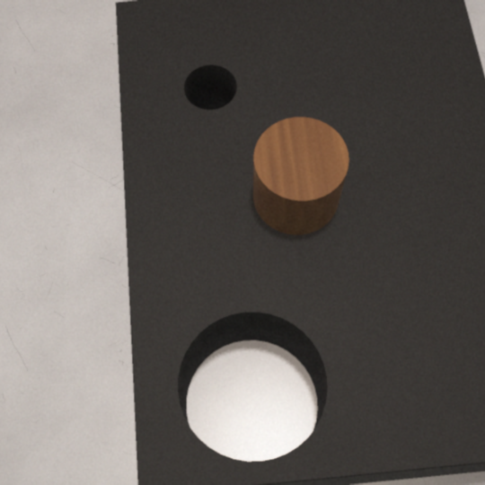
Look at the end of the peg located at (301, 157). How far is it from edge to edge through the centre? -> Approximately 3.4 cm
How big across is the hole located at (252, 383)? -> Approximately 5.3 cm
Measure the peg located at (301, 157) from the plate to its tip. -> Approximately 3.1 cm
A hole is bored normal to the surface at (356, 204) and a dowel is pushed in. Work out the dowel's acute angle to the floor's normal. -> Approximately 0 degrees
